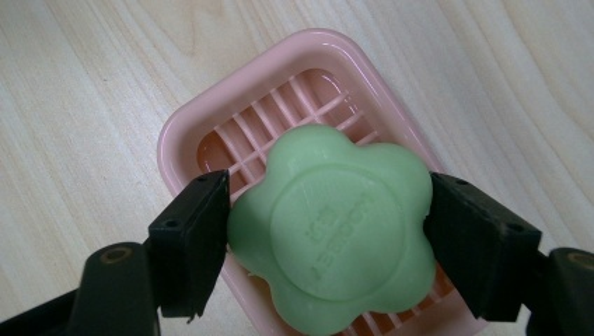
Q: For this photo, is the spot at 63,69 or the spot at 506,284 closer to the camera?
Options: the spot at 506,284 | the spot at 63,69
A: the spot at 506,284
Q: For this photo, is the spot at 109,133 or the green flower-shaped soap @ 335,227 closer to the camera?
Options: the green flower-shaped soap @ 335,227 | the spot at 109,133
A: the green flower-shaped soap @ 335,227
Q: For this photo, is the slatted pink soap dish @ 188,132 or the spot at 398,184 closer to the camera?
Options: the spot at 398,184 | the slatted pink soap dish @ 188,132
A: the spot at 398,184
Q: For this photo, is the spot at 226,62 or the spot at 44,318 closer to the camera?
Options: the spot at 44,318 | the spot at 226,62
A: the spot at 44,318
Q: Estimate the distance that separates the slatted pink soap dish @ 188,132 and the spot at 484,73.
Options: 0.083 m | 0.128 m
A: 0.128 m
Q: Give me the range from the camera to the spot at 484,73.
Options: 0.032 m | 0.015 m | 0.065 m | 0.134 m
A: 0.134 m
